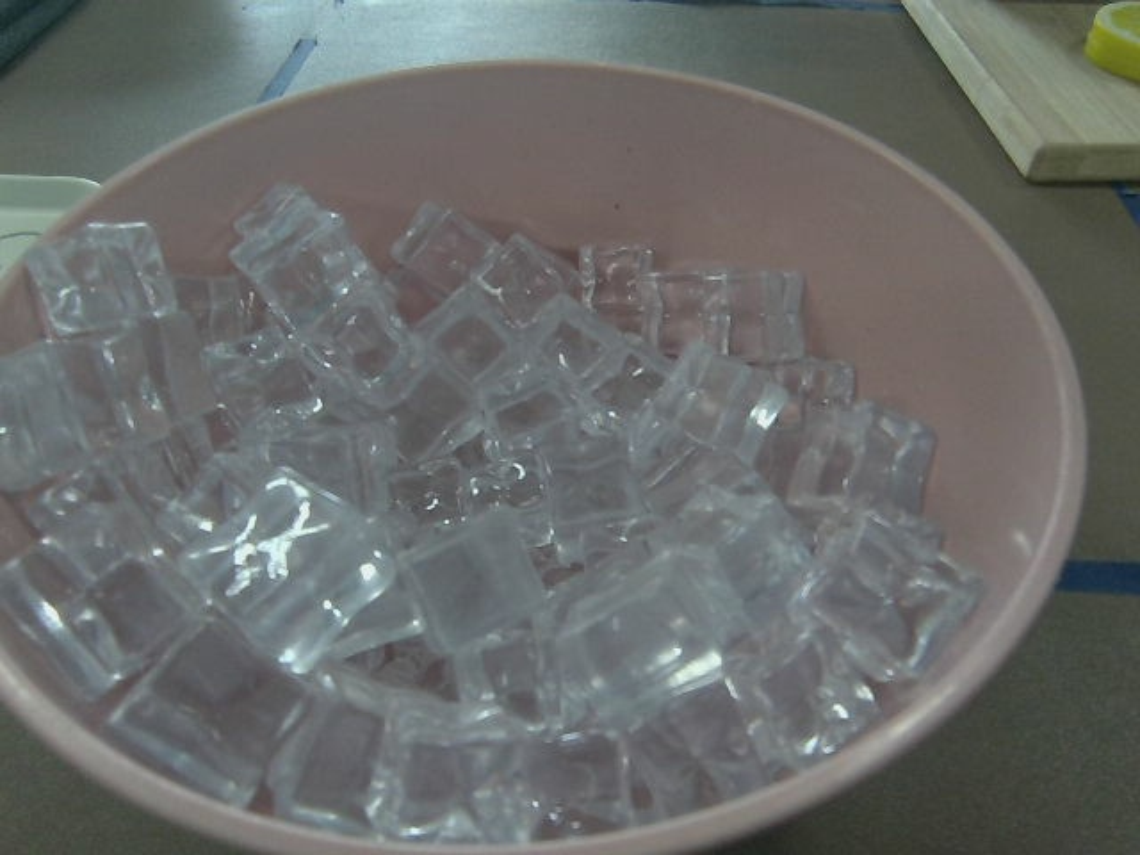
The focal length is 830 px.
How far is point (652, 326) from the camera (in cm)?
22.2
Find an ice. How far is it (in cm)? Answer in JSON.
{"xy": [100, 276], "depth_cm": 16.4}
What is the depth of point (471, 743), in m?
0.11
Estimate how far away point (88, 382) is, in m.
0.15
